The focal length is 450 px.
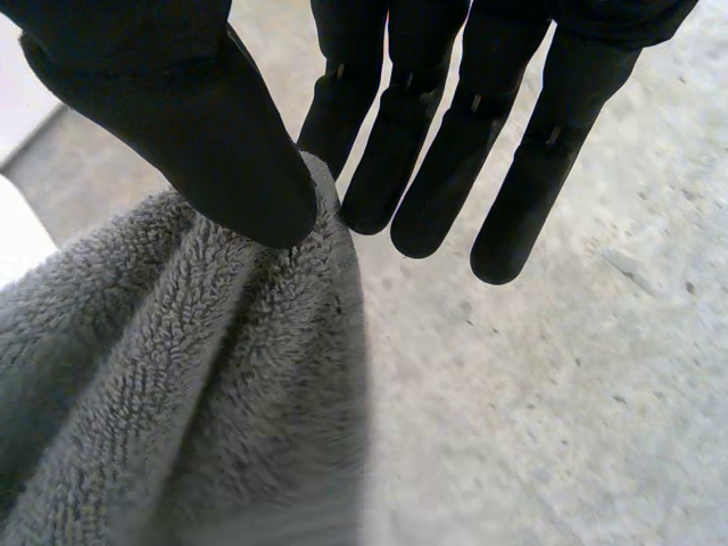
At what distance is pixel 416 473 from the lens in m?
0.540

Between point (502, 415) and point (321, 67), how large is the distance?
0.575 metres

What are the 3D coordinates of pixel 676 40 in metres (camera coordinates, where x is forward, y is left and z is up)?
(0.581, -0.413, 0.300)

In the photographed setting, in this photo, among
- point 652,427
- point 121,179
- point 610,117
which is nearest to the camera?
point 652,427

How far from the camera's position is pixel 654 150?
55.6 cm

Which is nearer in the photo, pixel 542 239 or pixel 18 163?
pixel 542 239

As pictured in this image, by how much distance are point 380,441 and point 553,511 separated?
20.8 centimetres

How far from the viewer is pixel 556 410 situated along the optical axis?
51.8 cm

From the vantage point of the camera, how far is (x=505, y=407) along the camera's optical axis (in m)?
0.532

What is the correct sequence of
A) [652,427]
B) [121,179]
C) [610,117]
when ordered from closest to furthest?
[652,427], [610,117], [121,179]

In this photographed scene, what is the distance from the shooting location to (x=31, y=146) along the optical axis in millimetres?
830

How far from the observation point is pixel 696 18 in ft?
1.903

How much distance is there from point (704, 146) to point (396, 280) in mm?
412

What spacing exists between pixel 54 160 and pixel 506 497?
0.915m

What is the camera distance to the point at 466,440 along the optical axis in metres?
0.535

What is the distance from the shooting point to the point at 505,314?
1.826 feet

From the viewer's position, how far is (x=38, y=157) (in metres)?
0.827

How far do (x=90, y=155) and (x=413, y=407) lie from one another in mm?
705

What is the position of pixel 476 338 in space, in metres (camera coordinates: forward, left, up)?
(0.559, -0.144, -0.086)

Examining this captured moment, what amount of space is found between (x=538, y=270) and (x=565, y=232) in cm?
5.9

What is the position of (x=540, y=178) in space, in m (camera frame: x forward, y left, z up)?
(0.119, -0.048, 0.024)

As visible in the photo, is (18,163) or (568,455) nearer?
(568,455)

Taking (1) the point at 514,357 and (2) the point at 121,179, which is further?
(2) the point at 121,179
